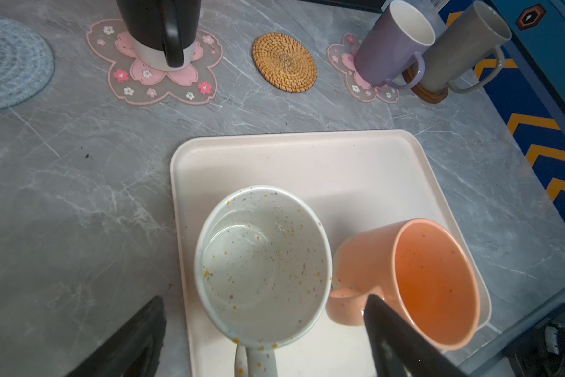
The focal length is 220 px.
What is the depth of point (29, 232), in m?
0.18
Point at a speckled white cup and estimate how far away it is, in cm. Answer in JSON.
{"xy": [264, 261], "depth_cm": 22.6}
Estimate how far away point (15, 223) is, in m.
0.18
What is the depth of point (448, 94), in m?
0.47
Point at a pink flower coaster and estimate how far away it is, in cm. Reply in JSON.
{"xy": [142, 85], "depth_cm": 25.1}
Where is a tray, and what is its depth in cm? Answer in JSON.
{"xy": [363, 177], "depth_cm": 31.1}
